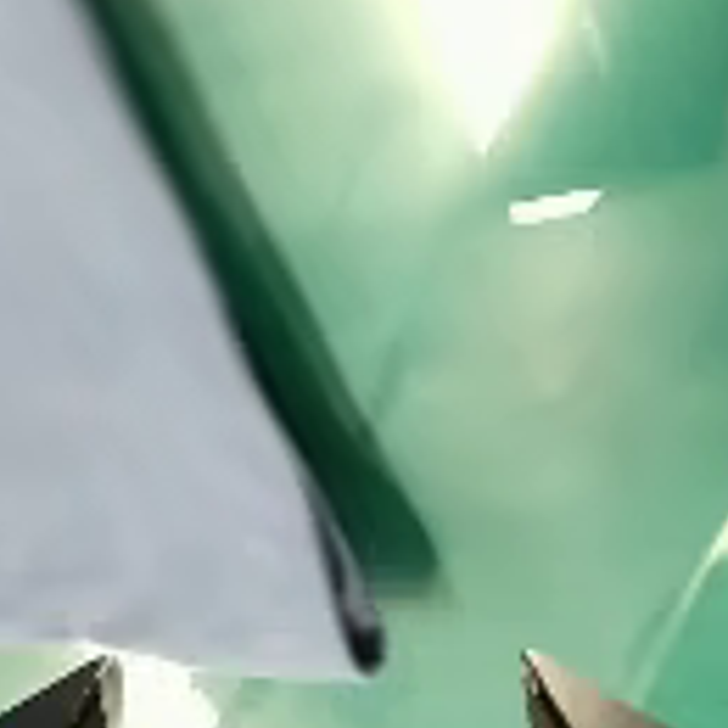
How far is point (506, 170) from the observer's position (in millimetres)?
175

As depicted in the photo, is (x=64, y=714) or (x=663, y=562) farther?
(x=663, y=562)

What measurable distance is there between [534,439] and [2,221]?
3.67 inches

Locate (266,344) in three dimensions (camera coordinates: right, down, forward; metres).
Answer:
(-0.016, -0.003, 0.208)

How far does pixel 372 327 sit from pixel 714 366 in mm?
50

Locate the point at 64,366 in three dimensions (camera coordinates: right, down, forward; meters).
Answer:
(-0.053, 0.000, 0.227)

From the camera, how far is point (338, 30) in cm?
17.2

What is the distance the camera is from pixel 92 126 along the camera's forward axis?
0.636ft

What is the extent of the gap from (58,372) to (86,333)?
13 millimetres

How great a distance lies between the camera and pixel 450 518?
0.216 m

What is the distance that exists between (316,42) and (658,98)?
0.044 m

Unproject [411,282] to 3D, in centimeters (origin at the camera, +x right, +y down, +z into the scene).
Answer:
(0.7, -1.2, 19.1)

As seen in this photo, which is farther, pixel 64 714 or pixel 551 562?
pixel 551 562

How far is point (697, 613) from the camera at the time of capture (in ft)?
0.687

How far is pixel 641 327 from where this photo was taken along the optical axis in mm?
182

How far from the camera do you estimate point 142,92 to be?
189 millimetres

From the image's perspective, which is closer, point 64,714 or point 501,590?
point 64,714

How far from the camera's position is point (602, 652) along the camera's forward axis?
223mm

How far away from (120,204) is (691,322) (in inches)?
3.42

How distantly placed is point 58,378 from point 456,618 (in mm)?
84

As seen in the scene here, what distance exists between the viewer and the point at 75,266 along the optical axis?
0.212 metres
